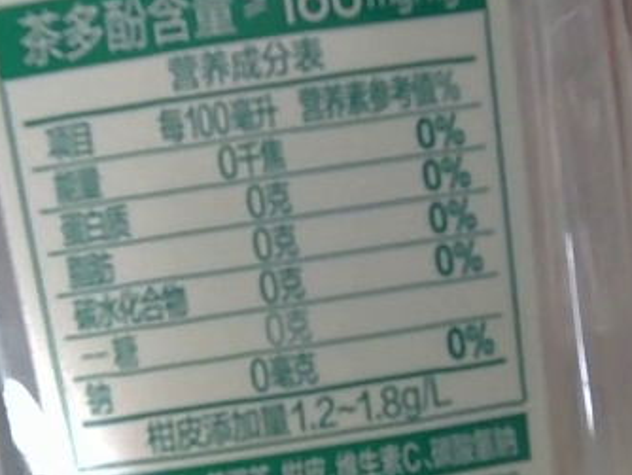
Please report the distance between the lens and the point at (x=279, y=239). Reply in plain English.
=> In camera coordinates, the point at (x=279, y=239) has a depth of 1.8 inches.
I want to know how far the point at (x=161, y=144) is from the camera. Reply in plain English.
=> From the lens, the point at (x=161, y=144) is about 1.8 inches away.
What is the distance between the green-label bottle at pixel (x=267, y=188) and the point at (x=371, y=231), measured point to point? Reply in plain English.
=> In the real scene, the green-label bottle at pixel (x=267, y=188) and the point at (x=371, y=231) are separated by 0.3 inches, point to point.
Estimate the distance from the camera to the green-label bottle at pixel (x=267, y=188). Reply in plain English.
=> The green-label bottle at pixel (x=267, y=188) has a depth from the camera of 1.8 inches.
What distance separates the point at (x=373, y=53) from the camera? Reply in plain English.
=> The point at (x=373, y=53) is at a depth of 1.8 inches.
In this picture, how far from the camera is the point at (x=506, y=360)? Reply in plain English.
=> The point at (x=506, y=360) lies at roughly 1.8 inches from the camera.
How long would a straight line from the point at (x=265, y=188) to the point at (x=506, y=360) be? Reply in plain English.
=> The distance of the point at (x=265, y=188) from the point at (x=506, y=360) is about 0.7 inches.
